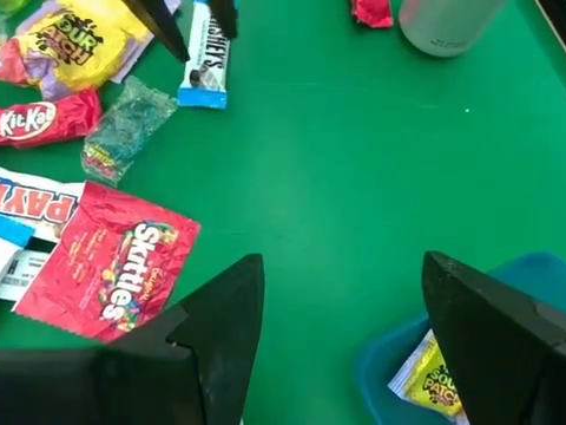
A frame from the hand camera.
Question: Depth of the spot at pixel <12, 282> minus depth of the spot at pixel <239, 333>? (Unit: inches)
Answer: The spot at pixel <12, 282> is 5.7in farther back.

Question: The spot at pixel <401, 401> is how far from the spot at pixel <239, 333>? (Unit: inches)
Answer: Approximately 7.4in.

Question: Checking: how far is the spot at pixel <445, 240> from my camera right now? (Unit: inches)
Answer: It's roughly 10.1in from the lens.

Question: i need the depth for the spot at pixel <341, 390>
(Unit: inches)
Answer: Approximately 9.0in.

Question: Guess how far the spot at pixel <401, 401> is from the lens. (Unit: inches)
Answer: Depth: 8.9in.

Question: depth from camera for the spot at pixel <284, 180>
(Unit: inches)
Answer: About 10.3in.

